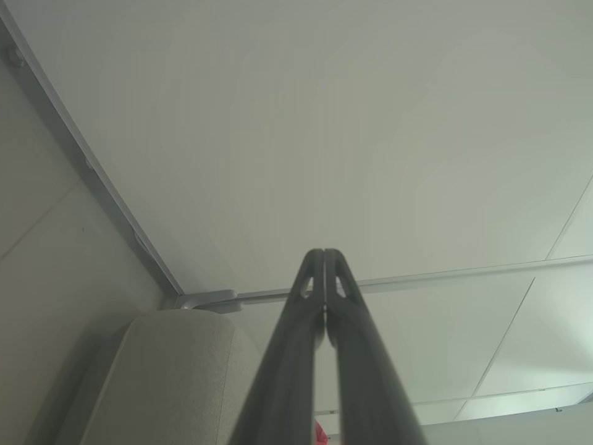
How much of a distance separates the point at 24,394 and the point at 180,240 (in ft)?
1.377

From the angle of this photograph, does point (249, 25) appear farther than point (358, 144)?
No

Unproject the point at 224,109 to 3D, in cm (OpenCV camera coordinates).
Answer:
(-13.7, -21.6, 58.7)

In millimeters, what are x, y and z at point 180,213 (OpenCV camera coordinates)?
(-286, -22, 779)

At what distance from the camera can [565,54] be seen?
43.2 centimetres

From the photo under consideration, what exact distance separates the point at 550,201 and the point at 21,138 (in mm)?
1078

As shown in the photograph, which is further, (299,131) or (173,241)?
(173,241)

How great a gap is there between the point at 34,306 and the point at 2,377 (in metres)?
0.117

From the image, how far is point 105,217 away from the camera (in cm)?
75.6

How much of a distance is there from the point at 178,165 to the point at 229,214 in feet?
0.533

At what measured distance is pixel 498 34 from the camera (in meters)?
0.434

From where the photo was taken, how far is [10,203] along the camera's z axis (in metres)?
0.536

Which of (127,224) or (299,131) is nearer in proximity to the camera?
(299,131)

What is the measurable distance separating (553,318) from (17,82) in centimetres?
145.6

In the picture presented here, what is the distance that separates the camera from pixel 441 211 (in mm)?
702

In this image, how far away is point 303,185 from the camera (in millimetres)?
689

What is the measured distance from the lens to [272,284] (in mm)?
877

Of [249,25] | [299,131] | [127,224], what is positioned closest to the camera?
[249,25]

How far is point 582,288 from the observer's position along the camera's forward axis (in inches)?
30.51

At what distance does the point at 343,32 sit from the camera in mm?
471

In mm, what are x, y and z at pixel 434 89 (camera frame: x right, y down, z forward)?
(246, -239, 513)

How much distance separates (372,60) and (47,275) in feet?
2.316

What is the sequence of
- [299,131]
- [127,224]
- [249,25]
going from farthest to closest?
1. [127,224]
2. [299,131]
3. [249,25]
